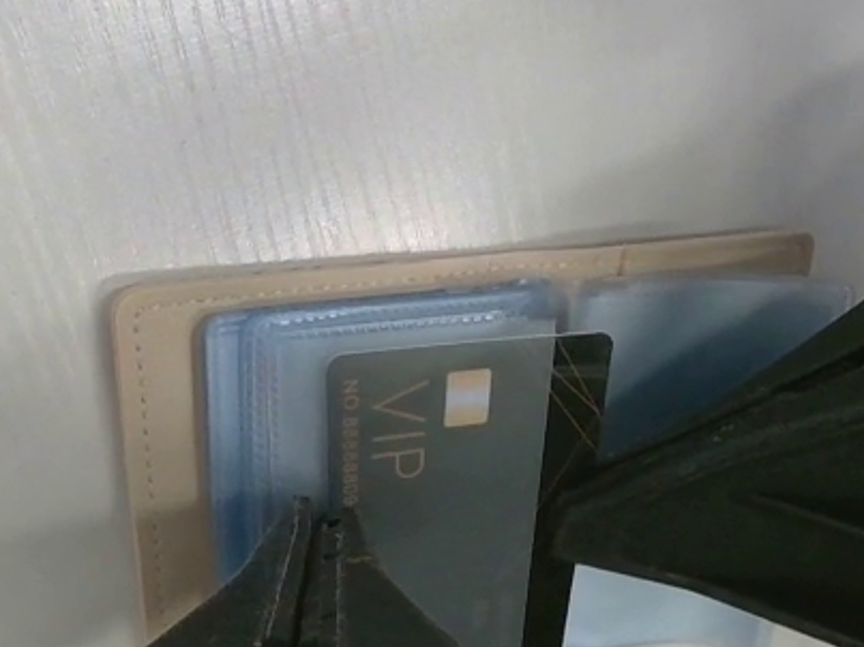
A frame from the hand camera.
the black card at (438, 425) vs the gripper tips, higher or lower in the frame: higher
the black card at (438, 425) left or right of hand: right
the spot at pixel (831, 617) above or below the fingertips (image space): below
